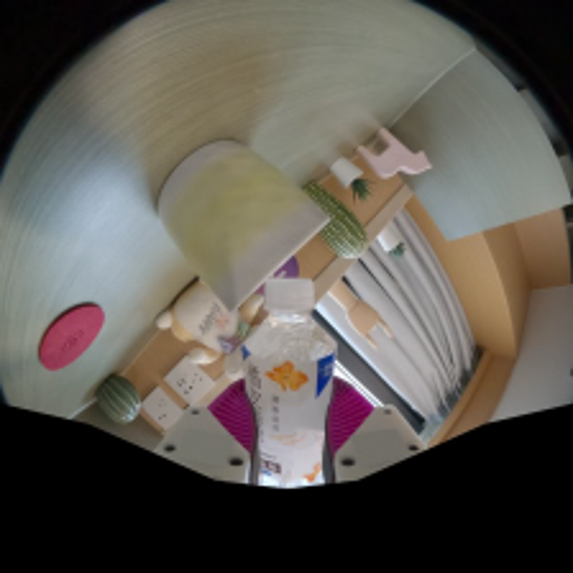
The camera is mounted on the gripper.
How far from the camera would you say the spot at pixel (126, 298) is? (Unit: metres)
about 0.177 m

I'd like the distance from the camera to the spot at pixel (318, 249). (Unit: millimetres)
about 503 mm

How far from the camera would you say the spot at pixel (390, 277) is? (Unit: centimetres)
about 84.9 cm

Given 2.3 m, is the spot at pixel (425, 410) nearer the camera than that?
yes

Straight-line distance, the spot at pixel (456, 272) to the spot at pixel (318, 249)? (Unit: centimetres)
about 91.7 cm

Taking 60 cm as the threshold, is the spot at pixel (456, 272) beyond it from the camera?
yes

